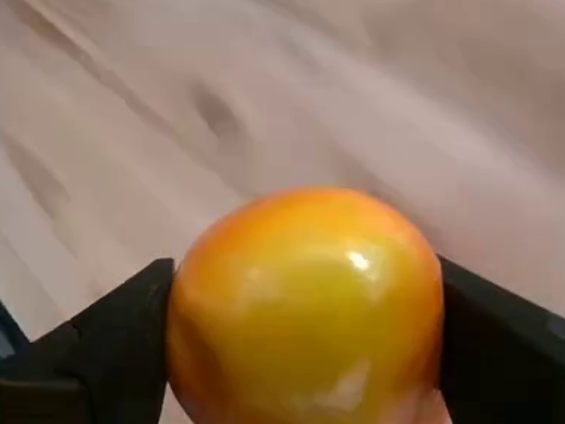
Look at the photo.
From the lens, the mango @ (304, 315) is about 0.08 metres away.
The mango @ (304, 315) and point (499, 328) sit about 0.03 metres from each other.
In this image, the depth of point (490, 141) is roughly 0.21 metres.
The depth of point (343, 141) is 0.24 metres.
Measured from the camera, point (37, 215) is 0.36 metres away.
